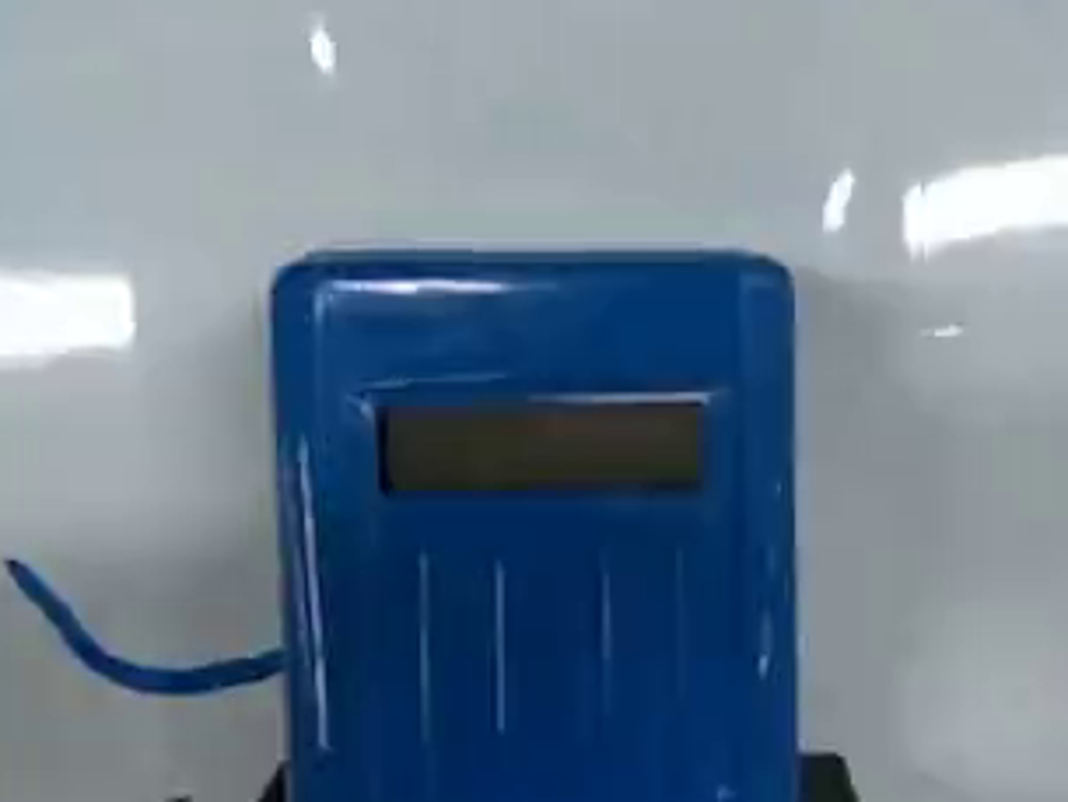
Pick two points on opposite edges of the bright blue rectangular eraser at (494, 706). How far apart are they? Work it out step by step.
Physical size ≈ 4.6 cm
Edges: (292, 708), (792, 704)
Apparent size = √((792 − 292)² + (708 − 704)²) = 500 px
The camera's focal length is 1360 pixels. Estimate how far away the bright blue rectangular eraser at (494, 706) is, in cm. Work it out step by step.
Distance from the camera = focal length × physical size ÷ apparent size = 1360 × 4.6 ÷ 500 = 12.5 cm
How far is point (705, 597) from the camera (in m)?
0.124
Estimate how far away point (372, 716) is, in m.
0.124
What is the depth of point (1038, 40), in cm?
17.0
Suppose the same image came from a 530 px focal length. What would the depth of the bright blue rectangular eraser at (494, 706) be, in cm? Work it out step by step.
Distance from the camera = focal length × physical size ÷ apparent size = 530 × 4.6 ÷ 500 = 4.9 cm
